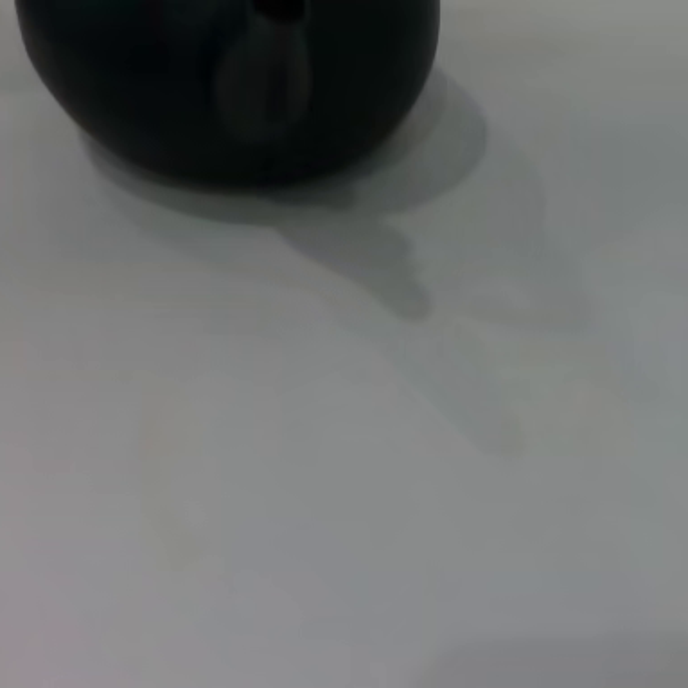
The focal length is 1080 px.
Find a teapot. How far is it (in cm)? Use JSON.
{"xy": [227, 81], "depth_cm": 29.4}
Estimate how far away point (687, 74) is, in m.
0.440
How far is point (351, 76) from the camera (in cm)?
32.5
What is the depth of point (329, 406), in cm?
29.0
